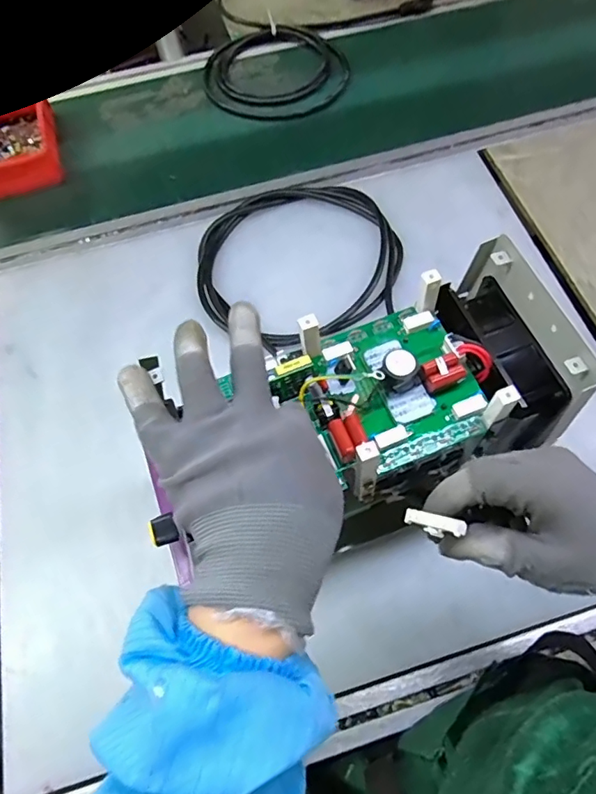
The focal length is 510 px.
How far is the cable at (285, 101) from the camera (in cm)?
82.5
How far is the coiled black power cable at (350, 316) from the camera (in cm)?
65.8
